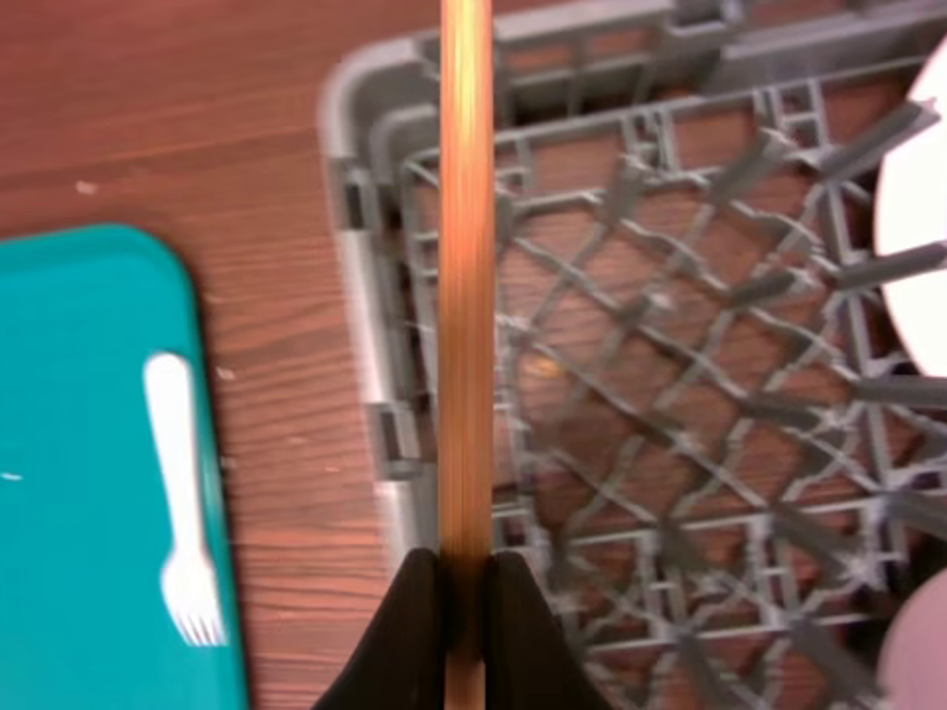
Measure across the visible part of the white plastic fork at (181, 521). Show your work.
Real span ≈ 16.0 cm
Opposite edges: (160, 353), (197, 645)
Span in pixels = √((197 − 160)² + (645 − 353)²) = 294 px
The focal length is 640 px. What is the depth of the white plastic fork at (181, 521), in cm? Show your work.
Distance from the camera = focal length × real span / span in pixels = 640 × 16.0 / 294 = 34.8 cm
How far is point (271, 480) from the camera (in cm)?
34.7
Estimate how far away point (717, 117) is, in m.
0.317
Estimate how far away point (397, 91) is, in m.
0.262
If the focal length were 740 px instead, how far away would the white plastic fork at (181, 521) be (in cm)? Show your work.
Distance from the camera = focal length × real span / span in pixels = 740 × 16.0 / 294 = 40.3 cm
